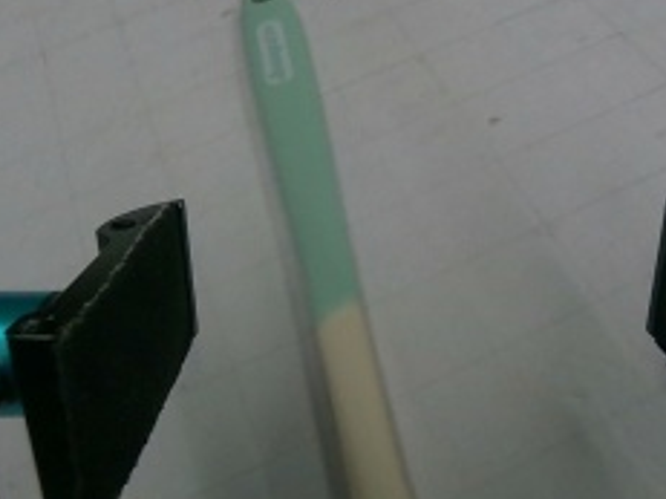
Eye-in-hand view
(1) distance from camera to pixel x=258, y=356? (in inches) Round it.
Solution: Looks like 5 in.
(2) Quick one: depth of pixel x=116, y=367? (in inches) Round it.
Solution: I'd say 3 in.
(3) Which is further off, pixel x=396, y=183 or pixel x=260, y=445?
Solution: Pixel x=396, y=183 sits farther back.
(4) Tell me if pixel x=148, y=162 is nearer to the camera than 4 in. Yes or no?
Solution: No
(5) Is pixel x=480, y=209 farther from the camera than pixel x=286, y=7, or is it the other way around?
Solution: Pixel x=286, y=7 is deeper.
